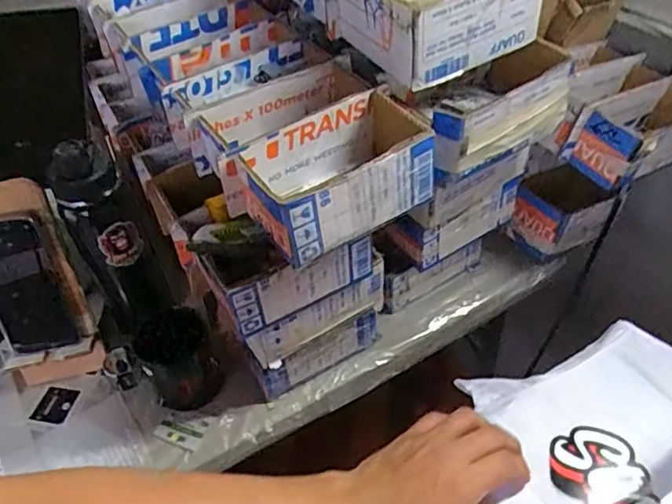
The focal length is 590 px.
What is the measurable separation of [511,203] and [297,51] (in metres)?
0.327

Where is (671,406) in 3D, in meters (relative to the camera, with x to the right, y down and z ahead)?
(0.295, 0.136, 0.515)

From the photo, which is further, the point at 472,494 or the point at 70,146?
the point at 70,146

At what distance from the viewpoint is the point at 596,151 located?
0.675m

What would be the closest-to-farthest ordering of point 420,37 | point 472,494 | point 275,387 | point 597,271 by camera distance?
1. point 472,494
2. point 420,37
3. point 275,387
4. point 597,271

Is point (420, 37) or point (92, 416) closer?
point (420, 37)

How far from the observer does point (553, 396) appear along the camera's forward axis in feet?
1.718

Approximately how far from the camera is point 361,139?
0.583 metres

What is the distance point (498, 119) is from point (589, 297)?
441 millimetres

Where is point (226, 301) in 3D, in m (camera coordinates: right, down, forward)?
(-0.098, 0.044, 0.526)

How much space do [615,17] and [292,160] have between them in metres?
0.515

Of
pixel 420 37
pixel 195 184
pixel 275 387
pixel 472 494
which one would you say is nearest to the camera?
pixel 472 494

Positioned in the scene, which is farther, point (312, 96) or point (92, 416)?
point (92, 416)

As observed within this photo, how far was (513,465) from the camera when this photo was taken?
0.448m

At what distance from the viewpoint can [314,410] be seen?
717 millimetres

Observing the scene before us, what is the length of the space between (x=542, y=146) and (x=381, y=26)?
33.3cm

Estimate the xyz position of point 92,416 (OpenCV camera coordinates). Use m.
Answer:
(-0.298, 0.201, 0.716)

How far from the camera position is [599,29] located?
0.760 meters

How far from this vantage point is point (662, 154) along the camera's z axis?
0.669 metres

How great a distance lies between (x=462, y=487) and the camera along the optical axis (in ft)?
1.374

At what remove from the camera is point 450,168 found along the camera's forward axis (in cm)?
56.3

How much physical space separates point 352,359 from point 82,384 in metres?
0.354

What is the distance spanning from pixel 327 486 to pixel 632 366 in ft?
1.023
